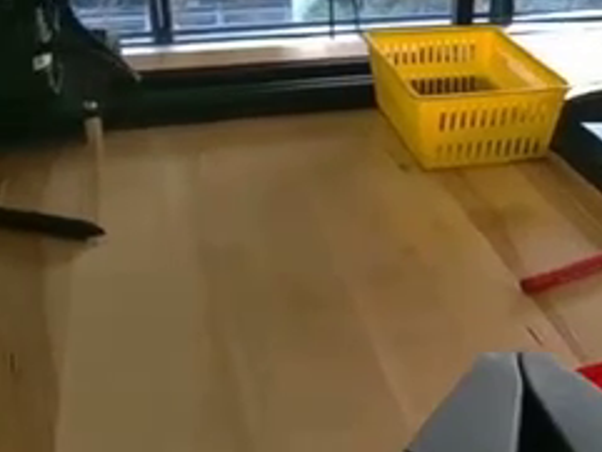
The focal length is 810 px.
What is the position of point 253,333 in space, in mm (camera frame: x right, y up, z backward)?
(-20, -51, -391)

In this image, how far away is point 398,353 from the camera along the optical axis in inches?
14.57

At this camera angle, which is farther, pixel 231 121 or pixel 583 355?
pixel 231 121

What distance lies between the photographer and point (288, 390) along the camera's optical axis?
353 millimetres

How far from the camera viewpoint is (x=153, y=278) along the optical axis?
17.27 inches

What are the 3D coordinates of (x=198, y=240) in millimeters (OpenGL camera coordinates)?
(-54, -9, -471)

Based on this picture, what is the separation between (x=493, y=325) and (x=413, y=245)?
8.4cm

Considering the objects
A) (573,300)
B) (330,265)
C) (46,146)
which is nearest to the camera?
(573,300)

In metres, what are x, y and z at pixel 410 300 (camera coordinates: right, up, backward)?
(0.057, -0.038, -0.406)

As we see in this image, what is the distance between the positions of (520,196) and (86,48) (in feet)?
1.14

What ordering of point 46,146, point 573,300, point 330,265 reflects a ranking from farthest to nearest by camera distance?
point 46,146
point 330,265
point 573,300

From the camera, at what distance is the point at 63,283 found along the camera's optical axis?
439 mm

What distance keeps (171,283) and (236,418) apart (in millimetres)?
112

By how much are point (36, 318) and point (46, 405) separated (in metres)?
0.07

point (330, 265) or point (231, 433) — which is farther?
point (330, 265)

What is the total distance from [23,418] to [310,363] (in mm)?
118

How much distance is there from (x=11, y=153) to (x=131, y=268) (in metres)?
0.19

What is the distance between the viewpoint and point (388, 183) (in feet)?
1.72

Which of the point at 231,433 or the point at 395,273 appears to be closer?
the point at 231,433

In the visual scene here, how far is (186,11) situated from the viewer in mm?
3553

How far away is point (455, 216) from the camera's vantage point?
1.586 feet

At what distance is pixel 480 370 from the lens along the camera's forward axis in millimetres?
95

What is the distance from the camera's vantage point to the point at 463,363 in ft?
1.19
